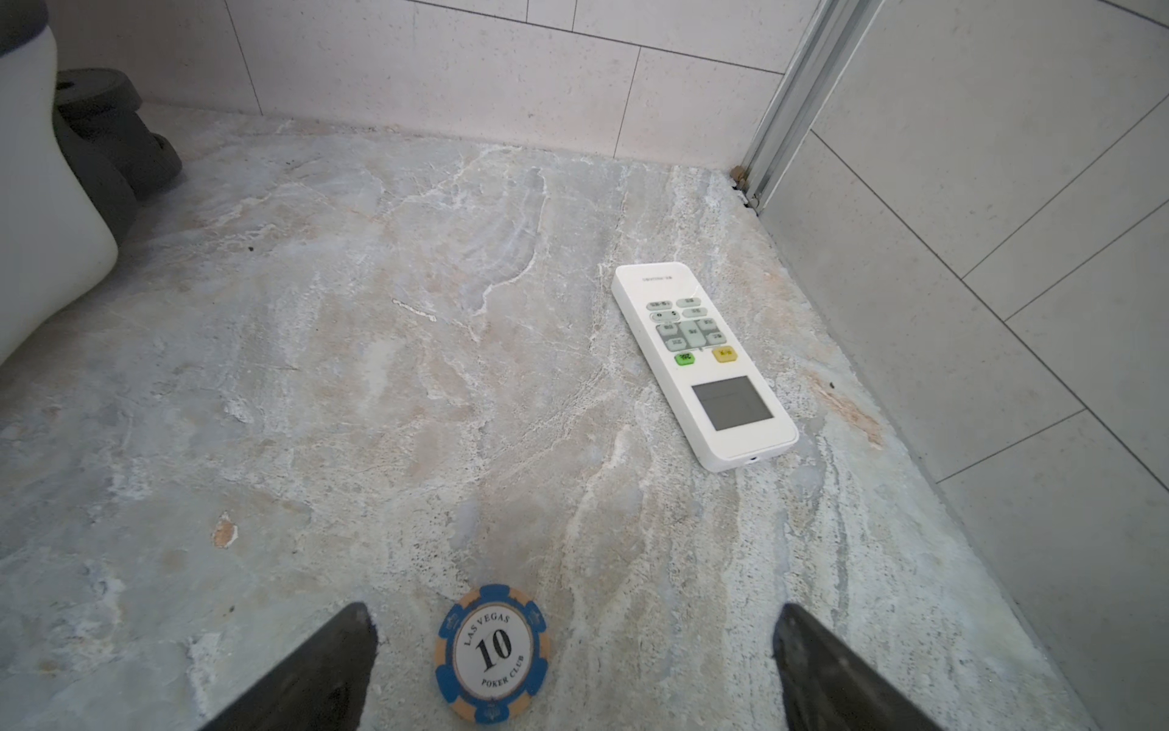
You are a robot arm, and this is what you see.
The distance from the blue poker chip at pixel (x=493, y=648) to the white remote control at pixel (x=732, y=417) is 14.8 centimetres.
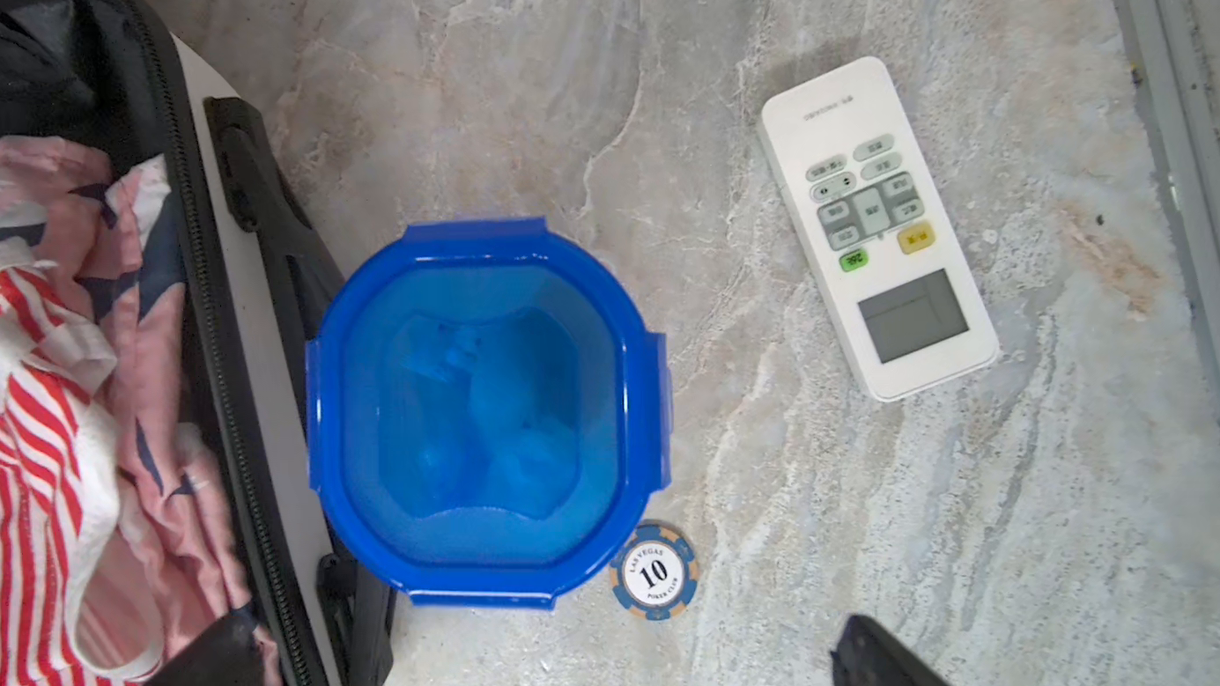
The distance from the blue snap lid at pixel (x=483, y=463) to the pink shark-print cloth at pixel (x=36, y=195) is 20.7 centimetres.
